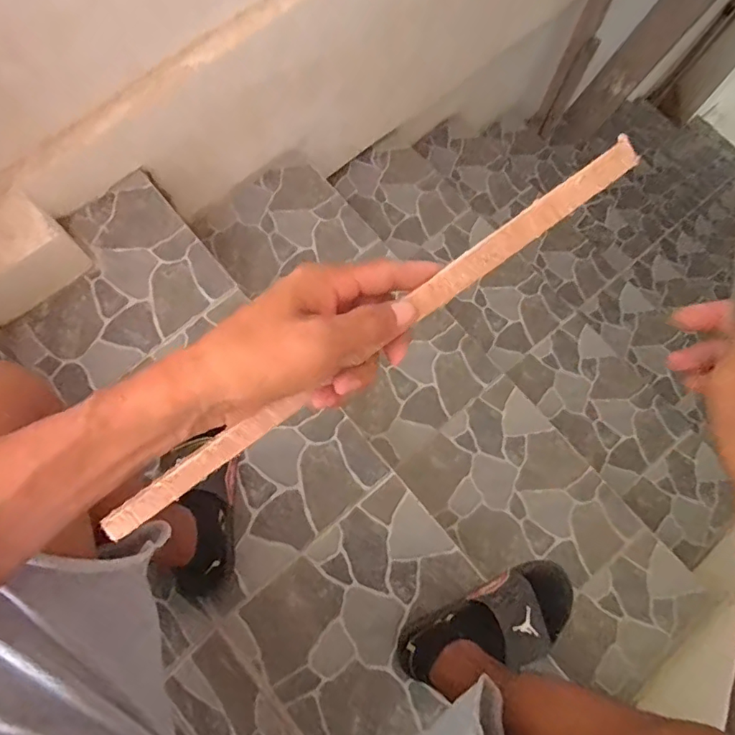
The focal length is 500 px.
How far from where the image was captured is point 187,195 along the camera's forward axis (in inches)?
39.10

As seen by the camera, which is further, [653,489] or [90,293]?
[653,489]

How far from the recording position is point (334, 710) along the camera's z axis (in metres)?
0.691

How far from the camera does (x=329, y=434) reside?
2.521 ft

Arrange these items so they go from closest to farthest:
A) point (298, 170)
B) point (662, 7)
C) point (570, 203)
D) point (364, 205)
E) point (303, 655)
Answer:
point (570, 203), point (303, 655), point (298, 170), point (364, 205), point (662, 7)

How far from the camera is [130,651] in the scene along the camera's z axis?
1.240 ft

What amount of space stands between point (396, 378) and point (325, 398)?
73.4cm

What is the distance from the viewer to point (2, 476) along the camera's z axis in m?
0.238

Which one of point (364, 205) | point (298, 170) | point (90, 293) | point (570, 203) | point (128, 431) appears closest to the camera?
point (128, 431)

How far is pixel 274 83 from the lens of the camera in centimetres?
92.8

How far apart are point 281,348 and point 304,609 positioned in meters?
0.598

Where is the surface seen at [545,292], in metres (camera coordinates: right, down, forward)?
(0.450, -0.189, 1.258)

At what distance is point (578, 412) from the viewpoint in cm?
118.2

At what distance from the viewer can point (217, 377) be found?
0.242m

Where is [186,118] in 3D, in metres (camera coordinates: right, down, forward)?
(-0.311, -0.430, 0.860)

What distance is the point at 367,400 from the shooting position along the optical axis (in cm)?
101.7

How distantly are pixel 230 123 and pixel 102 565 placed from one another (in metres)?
0.837

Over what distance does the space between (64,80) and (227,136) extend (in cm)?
28.2

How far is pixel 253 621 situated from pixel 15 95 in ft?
2.659

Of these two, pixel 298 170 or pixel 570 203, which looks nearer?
pixel 570 203

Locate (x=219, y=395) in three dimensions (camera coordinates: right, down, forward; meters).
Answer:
(-0.072, 0.014, 0.244)

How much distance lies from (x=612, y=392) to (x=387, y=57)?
905 mm

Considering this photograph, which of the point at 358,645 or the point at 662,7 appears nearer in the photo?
the point at 358,645
